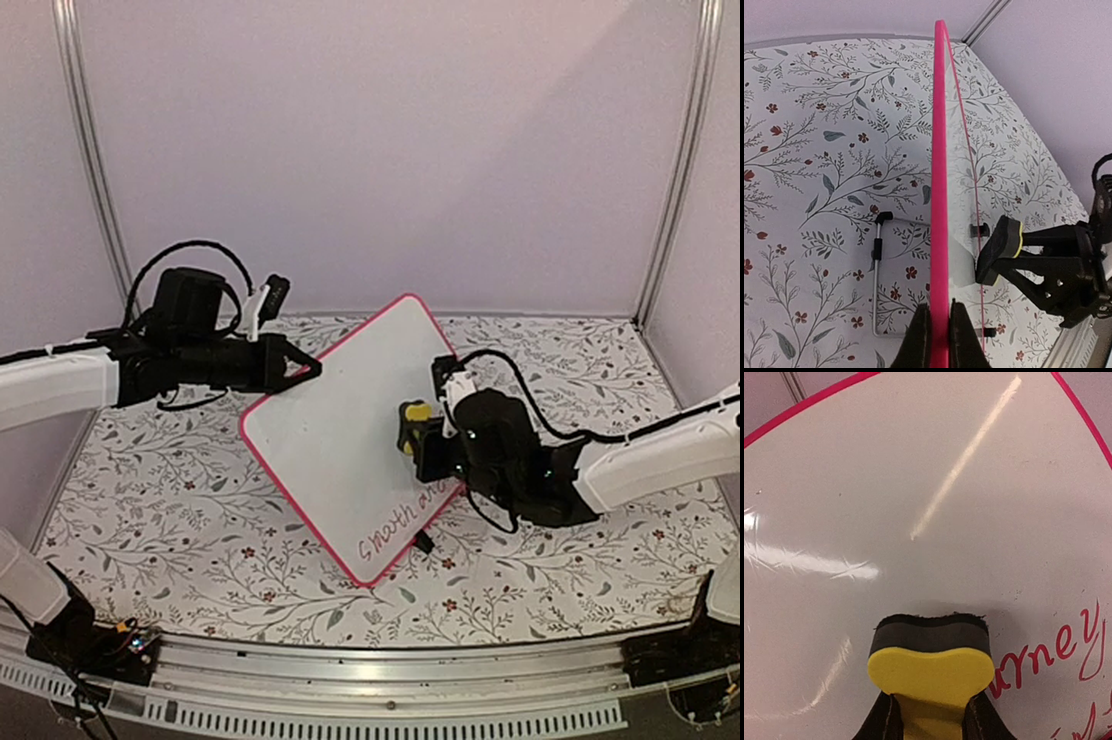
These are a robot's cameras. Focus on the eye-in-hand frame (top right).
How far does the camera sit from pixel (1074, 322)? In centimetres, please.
Pixel (1074, 322) sits about 19.2 centimetres away.

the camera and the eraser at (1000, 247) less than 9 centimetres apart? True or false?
False.

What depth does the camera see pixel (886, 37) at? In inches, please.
Close to 20.7 inches.

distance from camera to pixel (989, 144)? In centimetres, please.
About 52.2 centimetres.

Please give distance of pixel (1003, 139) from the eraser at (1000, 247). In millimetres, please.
Around 400 millimetres.

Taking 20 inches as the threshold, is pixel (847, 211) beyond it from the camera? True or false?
False.

